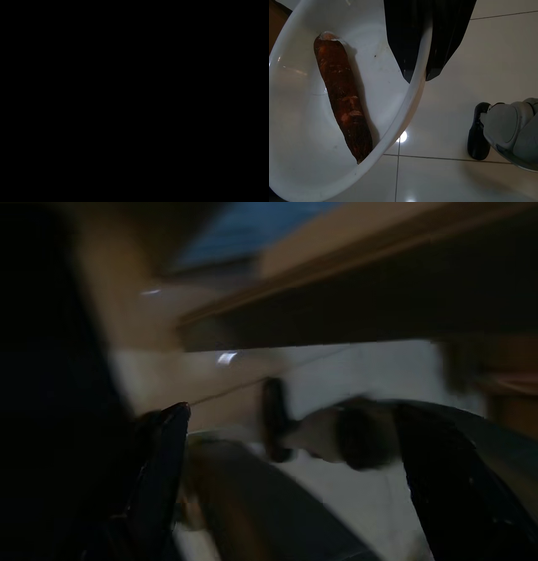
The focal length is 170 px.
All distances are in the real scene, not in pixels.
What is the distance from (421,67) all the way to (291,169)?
12.9 cm

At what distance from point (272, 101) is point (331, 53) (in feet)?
0.260

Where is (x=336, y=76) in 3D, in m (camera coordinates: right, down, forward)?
(-0.054, -0.022, 0.133)

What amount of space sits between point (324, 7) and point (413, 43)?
0.126m

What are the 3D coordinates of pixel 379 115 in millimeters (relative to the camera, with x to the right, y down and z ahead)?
(-18, 9, 124)

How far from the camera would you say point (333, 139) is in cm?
14.5

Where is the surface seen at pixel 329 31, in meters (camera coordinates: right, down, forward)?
(-0.071, -0.069, 0.157)

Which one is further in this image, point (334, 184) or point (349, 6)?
point (349, 6)

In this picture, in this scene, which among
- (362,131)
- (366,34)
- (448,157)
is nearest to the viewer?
(362,131)

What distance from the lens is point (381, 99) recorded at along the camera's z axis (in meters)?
0.126

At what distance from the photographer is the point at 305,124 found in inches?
6.33

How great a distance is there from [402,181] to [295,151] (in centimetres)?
51.7

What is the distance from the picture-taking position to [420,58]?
0.068 m

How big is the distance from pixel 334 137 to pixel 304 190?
0.158 ft

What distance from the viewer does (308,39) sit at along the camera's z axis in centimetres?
16.7

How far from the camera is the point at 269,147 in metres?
0.140

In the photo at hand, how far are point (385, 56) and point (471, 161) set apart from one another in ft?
1.781

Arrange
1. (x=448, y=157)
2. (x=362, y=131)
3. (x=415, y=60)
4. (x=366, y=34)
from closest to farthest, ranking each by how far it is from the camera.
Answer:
(x=415, y=60) < (x=362, y=131) < (x=366, y=34) < (x=448, y=157)

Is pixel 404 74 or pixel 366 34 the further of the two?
pixel 366 34

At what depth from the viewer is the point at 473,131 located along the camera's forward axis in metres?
0.555

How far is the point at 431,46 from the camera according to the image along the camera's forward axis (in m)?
0.070

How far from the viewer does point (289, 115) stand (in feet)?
0.533

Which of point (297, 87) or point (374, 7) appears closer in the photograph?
point (374, 7)
